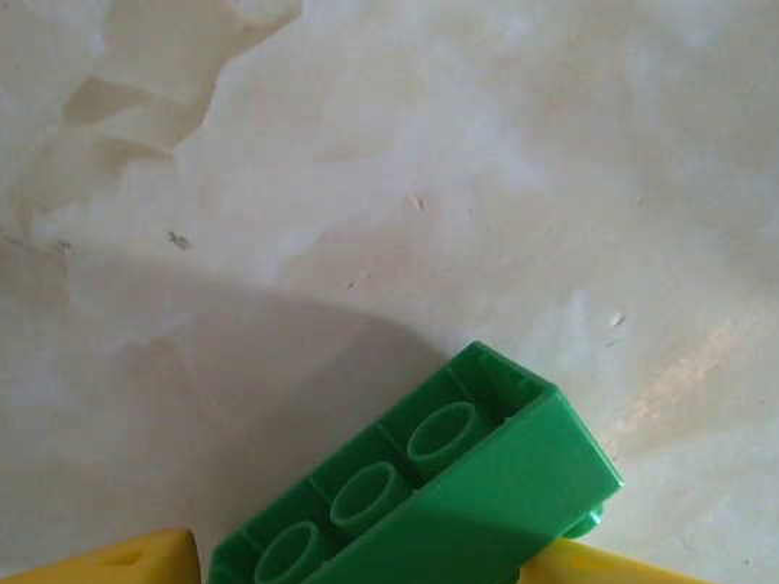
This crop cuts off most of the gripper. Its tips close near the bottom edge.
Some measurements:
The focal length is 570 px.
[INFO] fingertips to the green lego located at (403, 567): 2 cm
